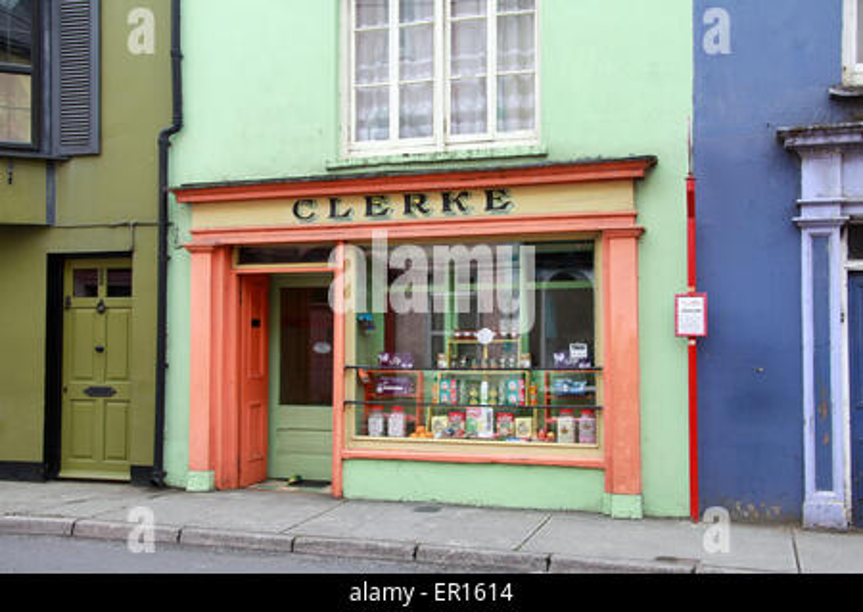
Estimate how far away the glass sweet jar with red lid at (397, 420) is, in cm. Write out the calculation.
Endpoints: (396, 406), (396, 437)
Real span: about 33.4 cm
Apparent span = 437 - 406 = 31 px
Focal length: about 880 px
Distance from the camera = focal length * real span / apparent span = 880 * 33.4 / 31 = 948.1 cm
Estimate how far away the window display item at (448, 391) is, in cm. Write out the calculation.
Endpoints: (448, 377), (448, 404)
Real span: about 28.6 cm
Apparent span = 404 - 377 = 27 px
Distance from the camera = focal length * real span / apparent span = 880 * 28.6 / 27 = 932.1 cm
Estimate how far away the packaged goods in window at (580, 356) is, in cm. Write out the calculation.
Endpoints: (579, 341), (579, 367)
Real span: about 26.7 cm
Apparent span = 367 - 341 = 26 px
Distance from the camera = focal length * real span / apparent span = 880 * 26.7 / 26 = 903.7 cm
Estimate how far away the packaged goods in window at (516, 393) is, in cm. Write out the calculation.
Endpoints: (516, 378), (516, 406)
Real span: about 29.4 cm
Apparent span = 406 - 378 = 28 px
Distance from the camera = focal length * real span / apparent span = 880 * 29.4 / 28 = 924.0 cm
